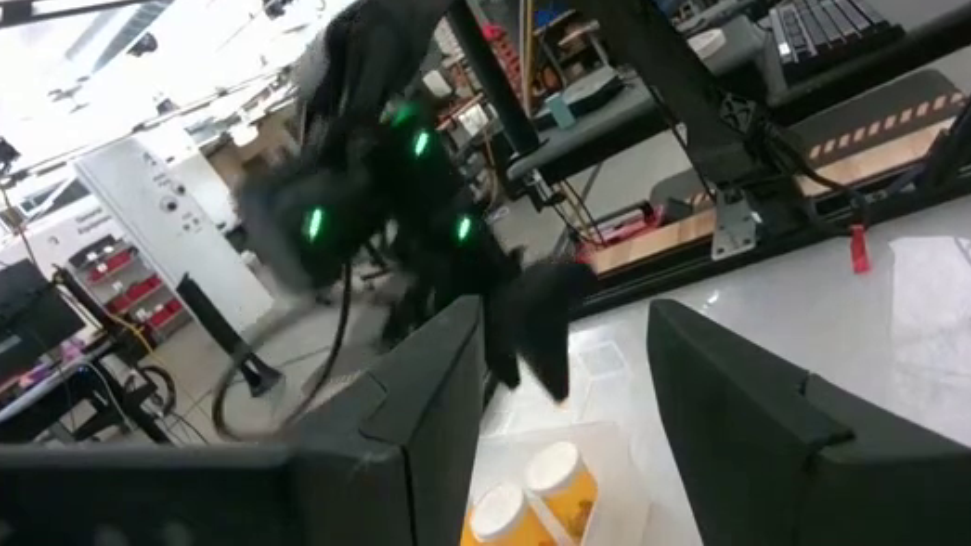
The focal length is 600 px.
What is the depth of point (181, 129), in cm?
452.8
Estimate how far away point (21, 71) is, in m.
3.914
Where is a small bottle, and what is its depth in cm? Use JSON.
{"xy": [559, 480], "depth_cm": 42.3}
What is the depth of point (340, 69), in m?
0.335
